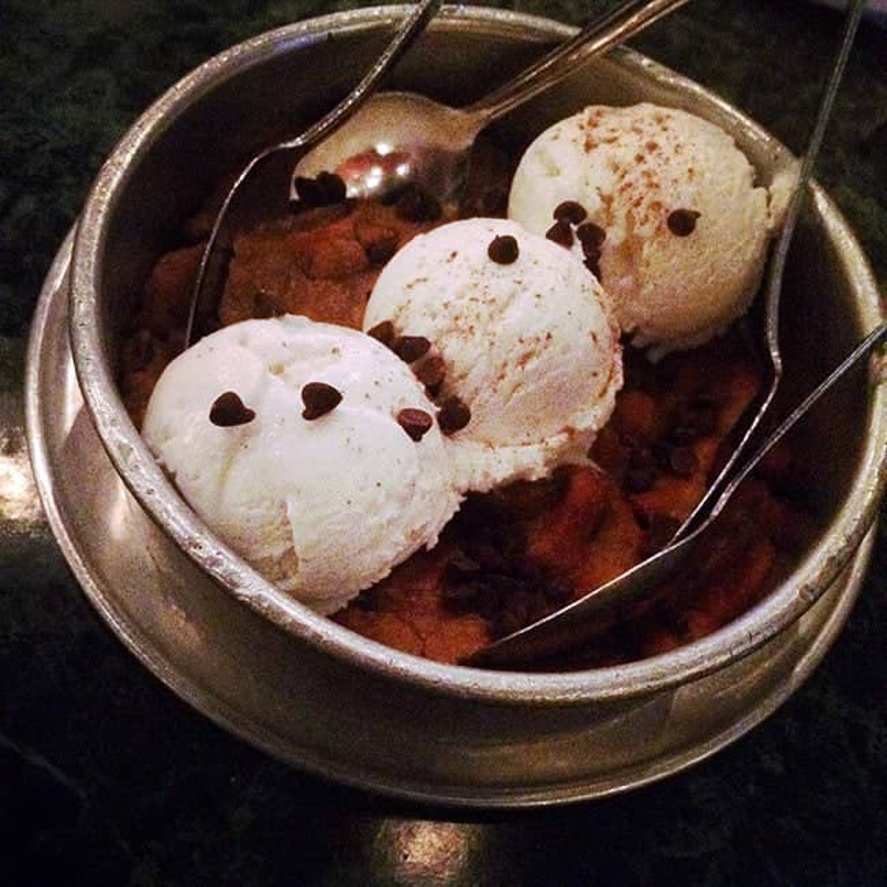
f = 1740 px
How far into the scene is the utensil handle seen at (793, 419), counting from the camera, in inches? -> 14.7 inches
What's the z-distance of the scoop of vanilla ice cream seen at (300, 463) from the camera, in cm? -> 34.7 centimetres
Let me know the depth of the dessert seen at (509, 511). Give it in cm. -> 37.9 centimetres
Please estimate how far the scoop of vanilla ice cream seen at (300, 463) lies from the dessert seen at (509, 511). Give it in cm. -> 5.4 centimetres
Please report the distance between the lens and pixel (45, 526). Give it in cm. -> 38.6 centimetres
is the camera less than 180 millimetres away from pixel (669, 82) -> no
